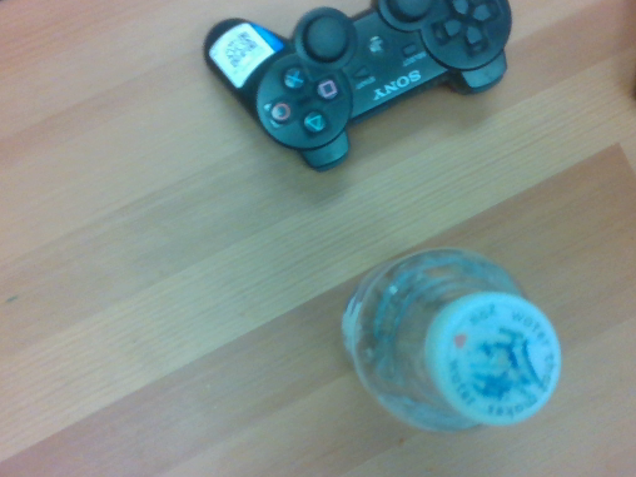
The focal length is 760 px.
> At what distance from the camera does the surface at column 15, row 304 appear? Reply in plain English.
From the lens, the surface at column 15, row 304 is about 14.9in away.
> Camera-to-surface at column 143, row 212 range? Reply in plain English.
From where the picture was taken, the surface at column 143, row 212 is about 15.2in away.
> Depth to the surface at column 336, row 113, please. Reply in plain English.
The range from the camera to the surface at column 336, row 113 is 13.8in.
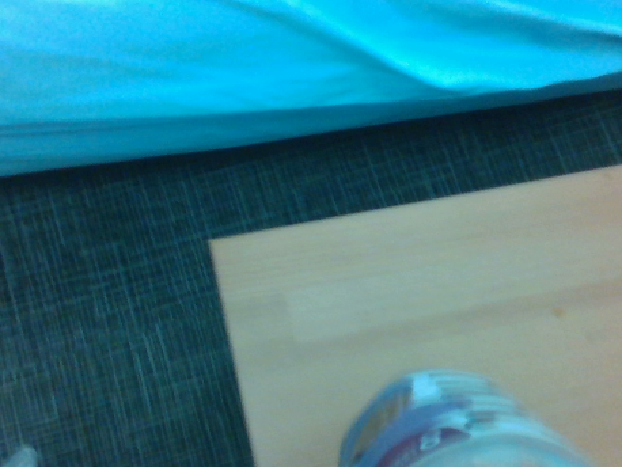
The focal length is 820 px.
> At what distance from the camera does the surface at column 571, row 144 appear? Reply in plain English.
From the lens, the surface at column 571, row 144 is about 40.5in away.
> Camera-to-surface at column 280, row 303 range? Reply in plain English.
From where the picture was taken, the surface at column 280, row 303 is about 19.2in away.
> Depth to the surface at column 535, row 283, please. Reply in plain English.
The range from the camera to the surface at column 535, row 283 is 19.5in.
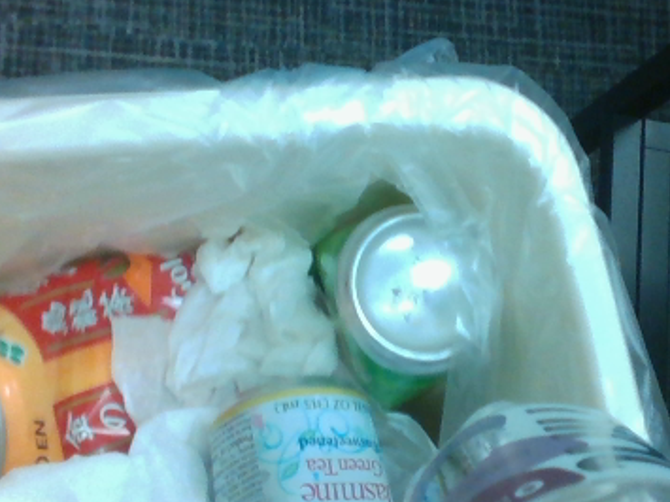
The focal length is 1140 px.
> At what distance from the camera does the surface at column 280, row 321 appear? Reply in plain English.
From the lens, the surface at column 280, row 321 is about 16.8in away.
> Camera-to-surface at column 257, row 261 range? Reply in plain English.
From where the picture was taken, the surface at column 257, row 261 is about 17.1in away.
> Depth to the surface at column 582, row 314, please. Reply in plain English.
The range from the camera to the surface at column 582, row 314 is 13.7in.
